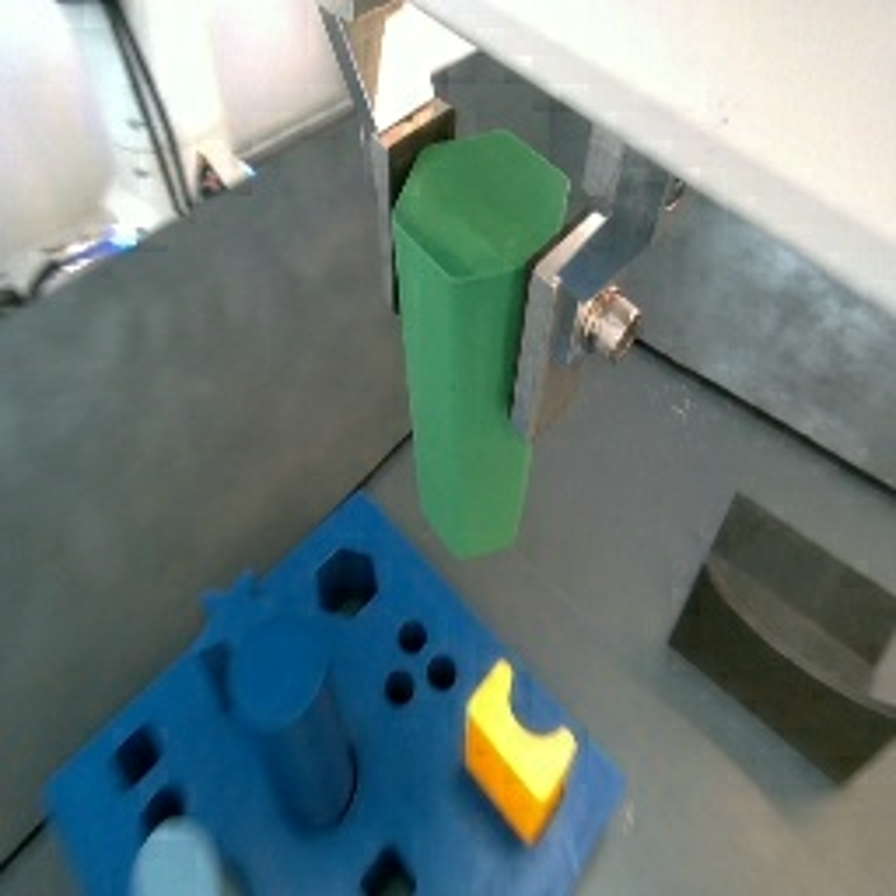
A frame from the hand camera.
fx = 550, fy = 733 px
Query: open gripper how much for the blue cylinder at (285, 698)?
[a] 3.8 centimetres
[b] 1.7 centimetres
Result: a
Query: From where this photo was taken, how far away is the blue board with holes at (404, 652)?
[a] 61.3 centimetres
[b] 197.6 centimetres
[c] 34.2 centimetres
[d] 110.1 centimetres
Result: c
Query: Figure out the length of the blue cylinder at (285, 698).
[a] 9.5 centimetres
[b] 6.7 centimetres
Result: a
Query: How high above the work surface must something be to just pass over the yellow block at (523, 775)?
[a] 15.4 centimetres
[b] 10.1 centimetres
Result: b
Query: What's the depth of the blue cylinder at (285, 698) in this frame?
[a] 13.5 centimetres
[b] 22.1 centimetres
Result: b
